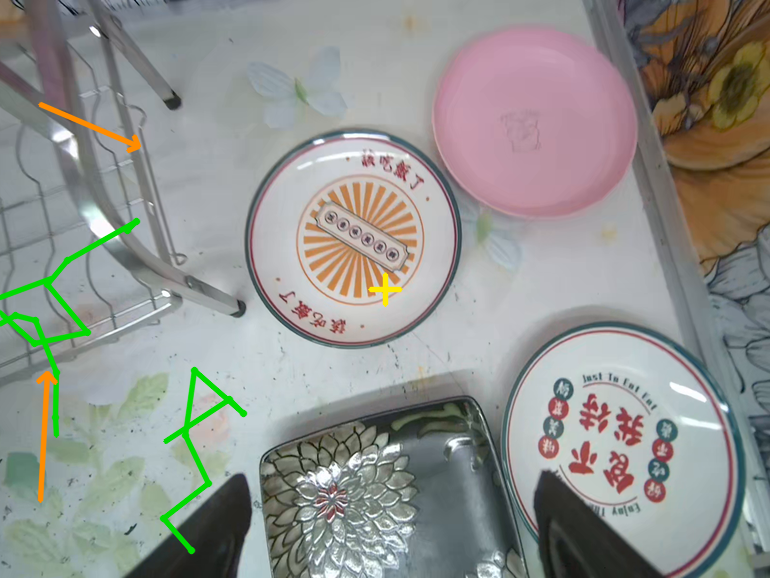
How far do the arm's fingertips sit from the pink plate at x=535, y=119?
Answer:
Estimated at 366 mm.
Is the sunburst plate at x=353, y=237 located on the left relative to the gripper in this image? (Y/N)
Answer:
Y
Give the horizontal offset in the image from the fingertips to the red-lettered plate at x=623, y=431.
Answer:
210 mm to the right, approximately.
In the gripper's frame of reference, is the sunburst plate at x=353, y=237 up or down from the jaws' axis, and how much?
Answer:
Moving 1 mm up aligns it.
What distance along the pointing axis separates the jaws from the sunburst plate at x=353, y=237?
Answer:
Approx. 249 mm.
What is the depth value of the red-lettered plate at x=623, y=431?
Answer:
Close to 289 mm.
